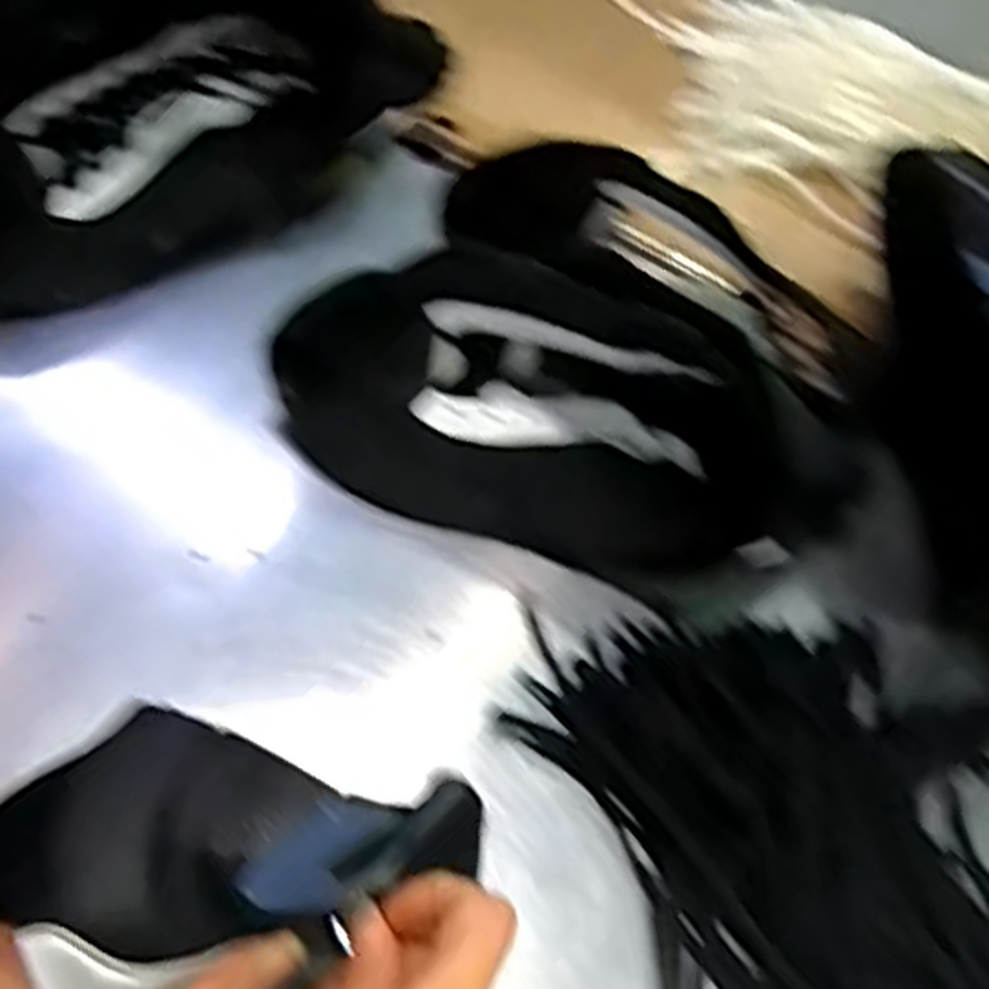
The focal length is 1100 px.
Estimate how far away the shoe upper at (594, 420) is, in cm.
51.6
